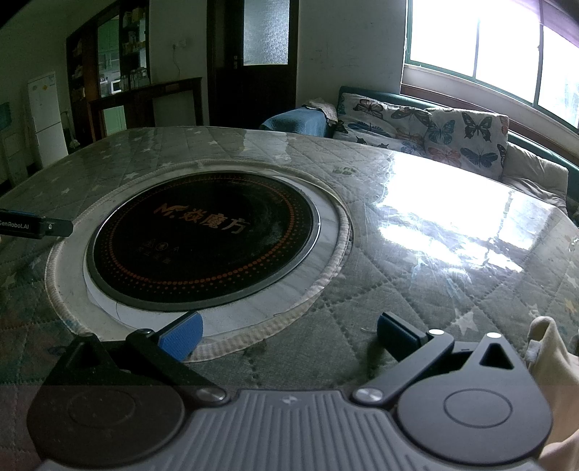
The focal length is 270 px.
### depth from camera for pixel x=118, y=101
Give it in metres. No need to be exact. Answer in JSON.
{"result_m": 1.7}

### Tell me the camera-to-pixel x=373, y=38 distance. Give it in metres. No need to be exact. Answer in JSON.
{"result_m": 1.4}

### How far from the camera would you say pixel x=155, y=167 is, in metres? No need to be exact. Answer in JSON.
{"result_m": 0.4}

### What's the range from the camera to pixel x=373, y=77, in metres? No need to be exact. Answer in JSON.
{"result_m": 1.6}

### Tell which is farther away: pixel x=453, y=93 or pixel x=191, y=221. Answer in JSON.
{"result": "pixel x=453, y=93"}

